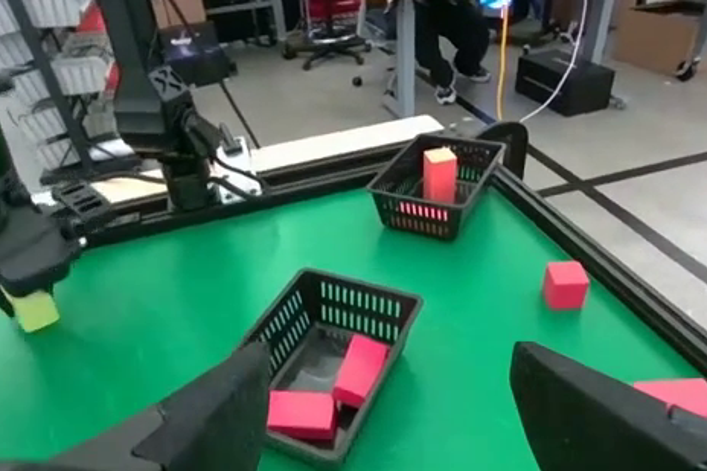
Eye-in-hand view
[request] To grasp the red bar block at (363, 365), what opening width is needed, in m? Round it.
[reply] roughly 0.03 meters
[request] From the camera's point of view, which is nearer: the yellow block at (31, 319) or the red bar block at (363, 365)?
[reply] I'd say the red bar block.
